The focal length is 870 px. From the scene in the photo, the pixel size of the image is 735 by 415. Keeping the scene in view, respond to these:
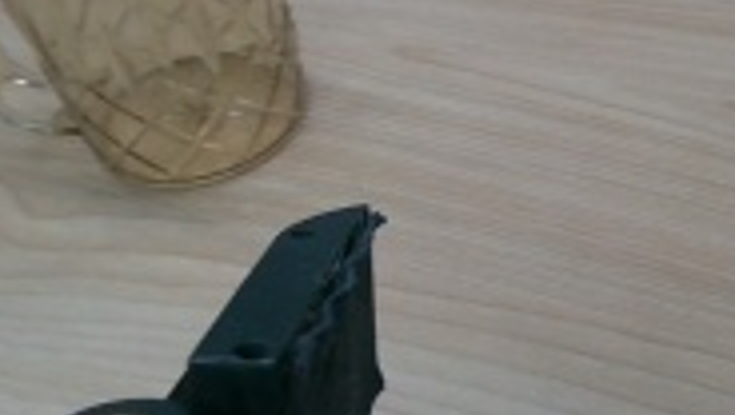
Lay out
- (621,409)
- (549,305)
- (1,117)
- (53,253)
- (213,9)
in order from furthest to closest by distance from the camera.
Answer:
(1,117), (53,253), (213,9), (549,305), (621,409)

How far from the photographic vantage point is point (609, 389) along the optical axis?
199mm

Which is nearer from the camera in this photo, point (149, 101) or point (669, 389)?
point (669, 389)

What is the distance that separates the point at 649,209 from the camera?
0.236m

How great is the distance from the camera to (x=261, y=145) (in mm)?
274

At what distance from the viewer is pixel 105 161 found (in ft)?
0.913

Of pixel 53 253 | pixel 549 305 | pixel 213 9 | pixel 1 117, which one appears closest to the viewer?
pixel 549 305

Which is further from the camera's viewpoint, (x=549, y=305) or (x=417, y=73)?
(x=417, y=73)

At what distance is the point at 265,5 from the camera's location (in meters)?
0.256

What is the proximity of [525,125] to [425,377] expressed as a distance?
96 mm

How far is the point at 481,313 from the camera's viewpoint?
0.221 metres

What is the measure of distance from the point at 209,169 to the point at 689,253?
0.142 meters

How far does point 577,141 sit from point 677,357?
0.271 feet

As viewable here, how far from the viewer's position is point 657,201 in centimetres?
23.8

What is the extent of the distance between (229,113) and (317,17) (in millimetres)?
82

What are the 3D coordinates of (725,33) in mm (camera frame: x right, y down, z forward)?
(125, -61, 288)

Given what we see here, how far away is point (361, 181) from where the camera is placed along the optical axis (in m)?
0.264

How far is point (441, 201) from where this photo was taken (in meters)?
0.253

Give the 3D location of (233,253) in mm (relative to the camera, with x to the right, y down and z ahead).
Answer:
(-36, 13, 252)

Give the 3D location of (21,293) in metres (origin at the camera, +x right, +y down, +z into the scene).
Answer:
(-0.092, 0.023, 0.253)

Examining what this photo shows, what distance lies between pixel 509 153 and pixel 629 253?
0.173 ft
